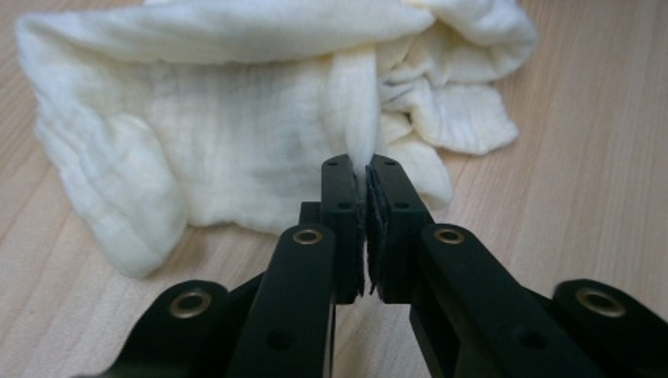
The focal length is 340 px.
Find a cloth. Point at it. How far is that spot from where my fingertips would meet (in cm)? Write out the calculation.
Where the fingertips would meet: at (364, 195), depth ≈ 11.2 cm
Cloth: at (237, 150), depth ≈ 11.7 cm
Forward = object depth - fingertip depth = 11.7 - 11.2 = 0.5 cm
Right of the fingertips ≈ -4.3 cm
Down from the fingertips ≈ -1.5 cm
Straight-line distance = √(forward² + right² + down²) = √(0.5² + (-4.3)² + (-1.5)²) = 4.6 cm
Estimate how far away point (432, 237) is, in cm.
7.3
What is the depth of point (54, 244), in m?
0.116
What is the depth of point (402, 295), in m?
0.083
